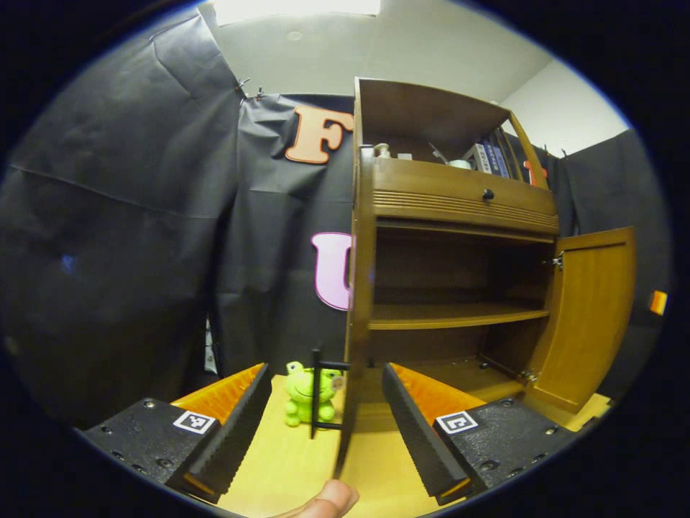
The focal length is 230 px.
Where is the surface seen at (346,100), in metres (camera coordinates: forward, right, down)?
(0.837, 0.026, -0.844)

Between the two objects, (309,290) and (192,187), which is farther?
(309,290)

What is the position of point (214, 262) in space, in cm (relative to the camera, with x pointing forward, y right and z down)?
(59.5, -38.0, 1.2)

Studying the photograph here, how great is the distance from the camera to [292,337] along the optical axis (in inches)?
30.80

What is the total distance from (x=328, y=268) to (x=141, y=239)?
60.3 cm

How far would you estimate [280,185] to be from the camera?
76.9cm

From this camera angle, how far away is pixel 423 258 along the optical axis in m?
0.793

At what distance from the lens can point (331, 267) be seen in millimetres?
813

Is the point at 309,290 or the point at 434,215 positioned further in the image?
the point at 309,290

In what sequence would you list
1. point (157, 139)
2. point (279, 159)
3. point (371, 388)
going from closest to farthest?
1. point (157, 139)
2. point (371, 388)
3. point (279, 159)

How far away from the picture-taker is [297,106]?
30.91 inches

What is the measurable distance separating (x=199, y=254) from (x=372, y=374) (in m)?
0.726

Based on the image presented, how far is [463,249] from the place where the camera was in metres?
0.794

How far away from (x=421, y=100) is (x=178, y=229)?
87.3 centimetres

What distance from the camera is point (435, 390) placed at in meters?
0.099

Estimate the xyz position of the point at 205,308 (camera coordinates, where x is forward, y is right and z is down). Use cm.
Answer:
(56.0, -40.1, 16.2)

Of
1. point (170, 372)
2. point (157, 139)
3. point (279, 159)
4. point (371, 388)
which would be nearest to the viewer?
point (157, 139)

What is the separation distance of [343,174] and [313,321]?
0.650 m

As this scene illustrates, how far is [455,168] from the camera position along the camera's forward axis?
44.8cm

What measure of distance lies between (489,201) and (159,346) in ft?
2.768

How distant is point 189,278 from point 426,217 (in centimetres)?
57.0

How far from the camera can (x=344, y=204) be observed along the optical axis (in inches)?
32.93

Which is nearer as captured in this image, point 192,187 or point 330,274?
point 192,187
